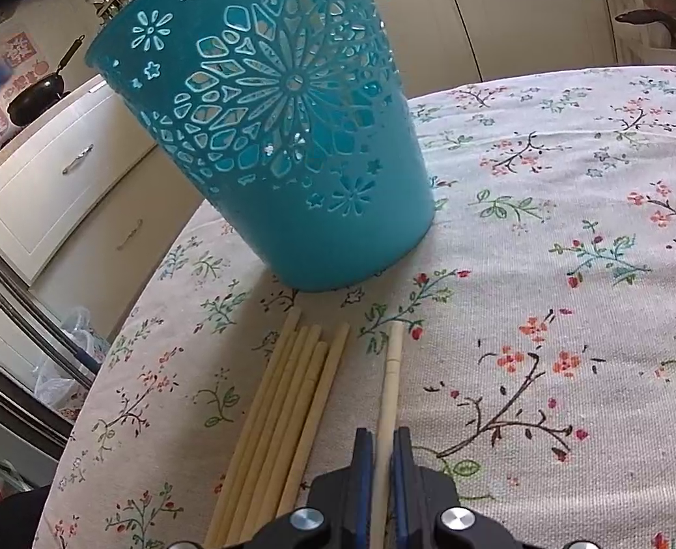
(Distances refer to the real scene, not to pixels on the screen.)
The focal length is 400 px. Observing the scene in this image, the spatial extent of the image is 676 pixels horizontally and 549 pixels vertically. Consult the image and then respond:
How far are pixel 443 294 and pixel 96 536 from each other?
0.689 feet

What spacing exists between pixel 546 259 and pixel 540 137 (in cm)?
11.5

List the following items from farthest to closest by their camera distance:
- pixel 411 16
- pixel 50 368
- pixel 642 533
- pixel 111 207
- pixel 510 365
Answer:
pixel 111 207 > pixel 411 16 > pixel 50 368 > pixel 510 365 > pixel 642 533

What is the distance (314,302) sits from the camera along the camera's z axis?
0.646 ft

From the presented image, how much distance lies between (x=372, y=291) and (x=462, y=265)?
42 mm

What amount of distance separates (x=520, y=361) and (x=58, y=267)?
126.8 cm

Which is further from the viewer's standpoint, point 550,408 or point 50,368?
point 50,368

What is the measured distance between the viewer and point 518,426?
0.106m

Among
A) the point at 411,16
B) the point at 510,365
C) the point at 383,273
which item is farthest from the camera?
the point at 411,16

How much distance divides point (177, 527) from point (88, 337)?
830mm

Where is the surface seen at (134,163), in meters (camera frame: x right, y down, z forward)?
(-0.719, -0.415, 1.248)

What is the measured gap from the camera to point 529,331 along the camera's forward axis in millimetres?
130

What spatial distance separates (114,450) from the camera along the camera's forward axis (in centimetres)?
18.5

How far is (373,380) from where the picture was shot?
14.6cm

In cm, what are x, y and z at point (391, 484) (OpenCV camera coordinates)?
(1.5, 6.3, 10.7)

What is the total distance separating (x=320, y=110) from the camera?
0.452 feet

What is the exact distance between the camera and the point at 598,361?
4.25 inches

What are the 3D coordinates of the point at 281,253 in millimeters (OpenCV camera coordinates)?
(-26, -10, 186)

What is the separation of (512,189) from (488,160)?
3.9 centimetres

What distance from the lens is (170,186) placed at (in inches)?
55.89

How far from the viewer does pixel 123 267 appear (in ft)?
4.029

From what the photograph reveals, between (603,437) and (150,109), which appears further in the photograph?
(150,109)

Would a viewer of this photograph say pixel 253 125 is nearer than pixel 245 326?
Yes
